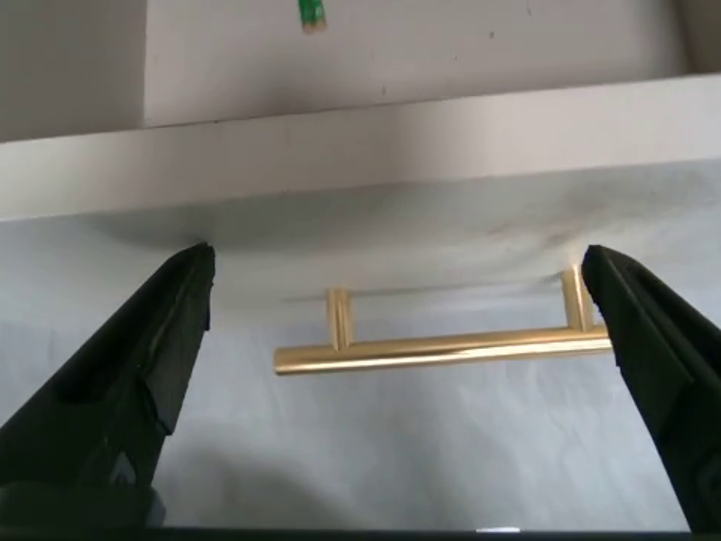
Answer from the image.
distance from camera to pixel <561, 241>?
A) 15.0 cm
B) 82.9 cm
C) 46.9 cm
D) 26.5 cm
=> A
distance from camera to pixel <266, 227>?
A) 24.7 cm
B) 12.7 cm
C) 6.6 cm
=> B
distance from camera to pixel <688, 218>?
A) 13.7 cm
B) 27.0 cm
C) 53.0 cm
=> A
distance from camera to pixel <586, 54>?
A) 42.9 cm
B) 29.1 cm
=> B
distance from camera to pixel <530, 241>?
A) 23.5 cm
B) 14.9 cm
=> B
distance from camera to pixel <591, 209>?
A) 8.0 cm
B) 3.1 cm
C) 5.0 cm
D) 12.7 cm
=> D
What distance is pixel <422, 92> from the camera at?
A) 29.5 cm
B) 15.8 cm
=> A
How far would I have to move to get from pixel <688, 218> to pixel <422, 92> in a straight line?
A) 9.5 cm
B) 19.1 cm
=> B
